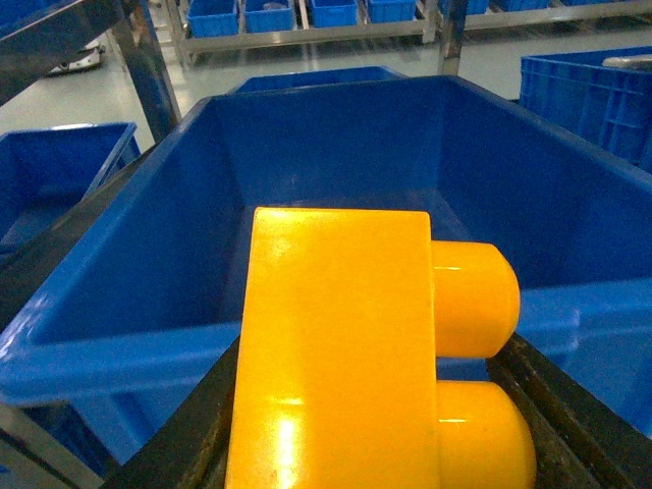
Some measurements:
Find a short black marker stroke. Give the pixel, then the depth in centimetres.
not in view
Give the pixel coordinates of an orange-yellow block.
(336, 347)
